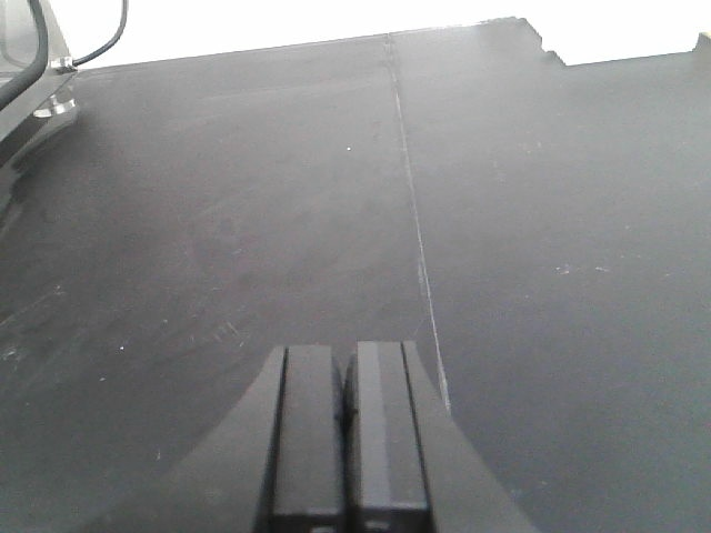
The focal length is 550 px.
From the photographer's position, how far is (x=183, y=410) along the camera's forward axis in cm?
27.3

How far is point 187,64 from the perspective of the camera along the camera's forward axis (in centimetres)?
75.5

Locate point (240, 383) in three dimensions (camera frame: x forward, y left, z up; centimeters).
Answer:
(28.4, 5.5, -7.4)

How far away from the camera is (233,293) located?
13.53 inches

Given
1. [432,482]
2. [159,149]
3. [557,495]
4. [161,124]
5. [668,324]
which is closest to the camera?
[432,482]

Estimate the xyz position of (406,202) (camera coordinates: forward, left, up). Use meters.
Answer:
(0.405, -0.045, 0.030)

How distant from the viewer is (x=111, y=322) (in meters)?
0.33

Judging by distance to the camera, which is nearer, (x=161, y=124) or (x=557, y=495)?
(x=557, y=495)

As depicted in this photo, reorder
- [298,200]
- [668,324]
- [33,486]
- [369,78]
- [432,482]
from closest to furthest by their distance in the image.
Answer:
[432,482] → [33,486] → [668,324] → [298,200] → [369,78]

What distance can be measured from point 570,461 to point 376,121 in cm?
37.1

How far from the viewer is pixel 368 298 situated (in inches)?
12.78

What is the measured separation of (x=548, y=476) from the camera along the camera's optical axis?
22.3 cm

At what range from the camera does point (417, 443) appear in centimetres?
8.1

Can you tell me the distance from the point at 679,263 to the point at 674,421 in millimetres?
114

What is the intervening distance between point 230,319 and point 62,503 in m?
0.12

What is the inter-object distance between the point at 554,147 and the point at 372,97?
0.21 meters

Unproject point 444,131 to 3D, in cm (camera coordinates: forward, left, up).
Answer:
(49.0, -9.0, 10.0)

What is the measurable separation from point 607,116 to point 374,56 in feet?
1.03

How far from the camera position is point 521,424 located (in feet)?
0.80

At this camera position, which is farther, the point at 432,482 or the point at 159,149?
the point at 159,149

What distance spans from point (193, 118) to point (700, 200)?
18.69 inches

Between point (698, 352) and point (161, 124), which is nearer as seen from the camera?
point (698, 352)

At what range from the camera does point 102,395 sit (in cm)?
28.7
